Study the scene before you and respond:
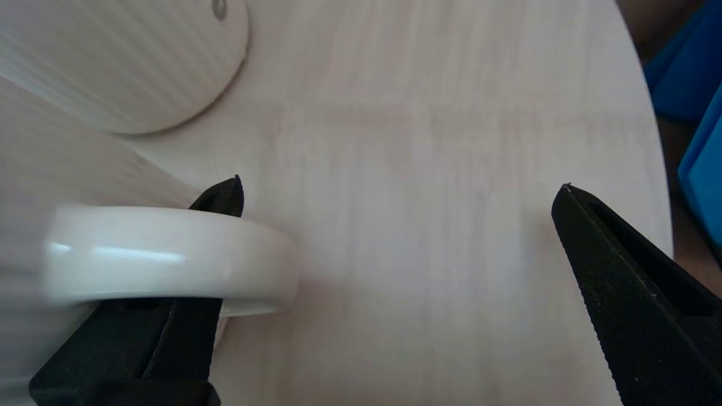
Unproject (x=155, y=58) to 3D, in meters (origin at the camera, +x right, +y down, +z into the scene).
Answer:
(-0.073, -0.051, 0.142)

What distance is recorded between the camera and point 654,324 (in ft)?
0.238

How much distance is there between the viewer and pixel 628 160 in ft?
0.462

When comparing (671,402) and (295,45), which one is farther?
(295,45)

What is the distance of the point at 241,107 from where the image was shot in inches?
6.65

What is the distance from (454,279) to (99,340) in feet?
0.332

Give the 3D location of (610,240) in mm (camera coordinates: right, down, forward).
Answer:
(57, 9, 88)

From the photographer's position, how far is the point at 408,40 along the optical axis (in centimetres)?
16.5

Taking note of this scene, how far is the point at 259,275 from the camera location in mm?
82

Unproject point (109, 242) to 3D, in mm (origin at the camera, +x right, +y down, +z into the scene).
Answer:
(-45, 7, 72)

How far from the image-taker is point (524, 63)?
0.157 meters

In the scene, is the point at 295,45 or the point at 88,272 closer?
the point at 88,272

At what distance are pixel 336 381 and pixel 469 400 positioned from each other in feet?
0.143

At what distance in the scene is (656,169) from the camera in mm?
140

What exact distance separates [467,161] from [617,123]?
5.9 centimetres

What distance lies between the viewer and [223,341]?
0.468ft

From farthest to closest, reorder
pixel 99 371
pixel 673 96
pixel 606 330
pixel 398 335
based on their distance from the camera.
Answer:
pixel 673 96
pixel 398 335
pixel 606 330
pixel 99 371

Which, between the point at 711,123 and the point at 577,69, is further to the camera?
the point at 711,123

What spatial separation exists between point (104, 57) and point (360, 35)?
0.310 ft

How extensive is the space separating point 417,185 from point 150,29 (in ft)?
0.346

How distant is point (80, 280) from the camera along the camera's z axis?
0.069 meters

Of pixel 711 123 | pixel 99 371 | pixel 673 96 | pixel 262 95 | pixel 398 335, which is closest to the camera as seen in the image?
pixel 99 371
